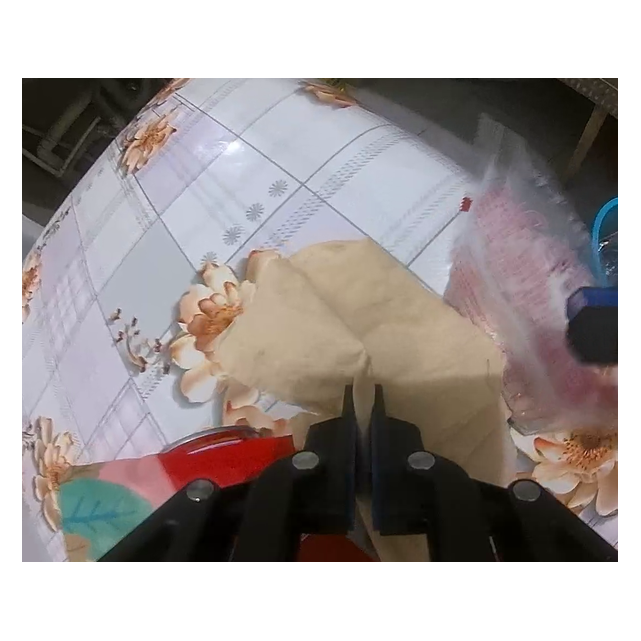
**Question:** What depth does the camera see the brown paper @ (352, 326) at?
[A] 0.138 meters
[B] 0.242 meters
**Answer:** A

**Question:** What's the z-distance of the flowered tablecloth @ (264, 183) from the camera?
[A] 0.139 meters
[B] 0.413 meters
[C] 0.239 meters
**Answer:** C

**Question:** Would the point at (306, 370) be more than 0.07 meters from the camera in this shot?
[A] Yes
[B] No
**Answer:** A

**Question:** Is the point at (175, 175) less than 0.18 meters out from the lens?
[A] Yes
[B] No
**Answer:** B

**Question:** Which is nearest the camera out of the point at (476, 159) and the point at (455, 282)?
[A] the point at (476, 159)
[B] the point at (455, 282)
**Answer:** B

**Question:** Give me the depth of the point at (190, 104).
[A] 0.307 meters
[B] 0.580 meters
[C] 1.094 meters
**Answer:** A

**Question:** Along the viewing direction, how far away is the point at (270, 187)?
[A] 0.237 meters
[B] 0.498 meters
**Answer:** A

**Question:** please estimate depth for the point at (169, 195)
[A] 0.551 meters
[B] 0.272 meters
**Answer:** B

